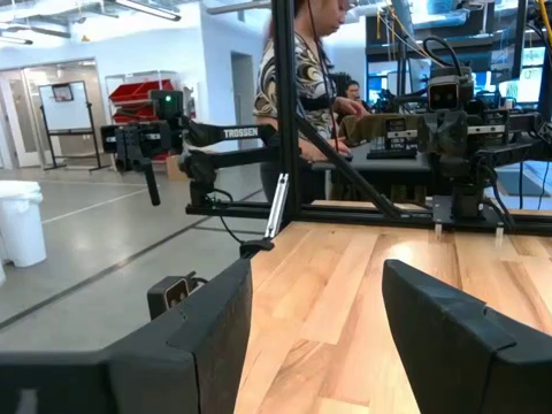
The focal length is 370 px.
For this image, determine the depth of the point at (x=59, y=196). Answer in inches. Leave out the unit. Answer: 190.7
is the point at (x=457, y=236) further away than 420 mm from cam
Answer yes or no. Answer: yes
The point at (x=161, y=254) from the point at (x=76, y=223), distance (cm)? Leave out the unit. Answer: 137.1
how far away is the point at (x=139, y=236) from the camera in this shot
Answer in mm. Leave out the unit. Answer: 3386
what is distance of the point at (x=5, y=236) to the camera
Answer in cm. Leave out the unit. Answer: 276.5
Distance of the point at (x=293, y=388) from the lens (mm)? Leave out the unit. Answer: 338
